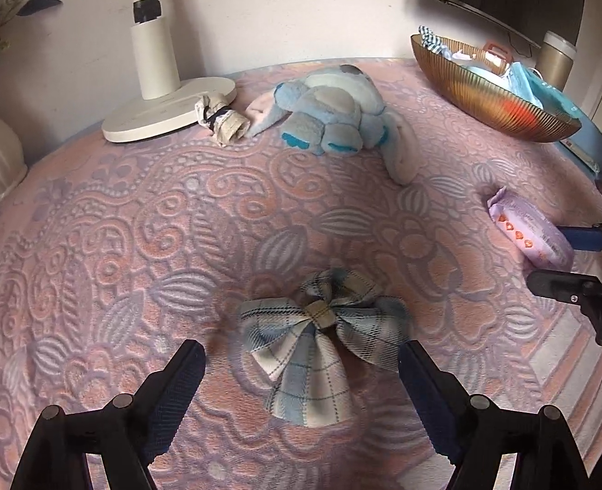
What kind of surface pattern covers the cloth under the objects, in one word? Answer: Floral
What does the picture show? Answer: Your gripper jaws are on either side of a plaid bow on a patterned pink and grey cloth, with a plush toy, a purple packet, a white stand and a filled bowl around it.
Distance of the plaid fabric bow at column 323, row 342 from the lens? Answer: I'd estimate 0.114 m.
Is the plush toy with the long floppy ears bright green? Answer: No, the plush toy is light blue.
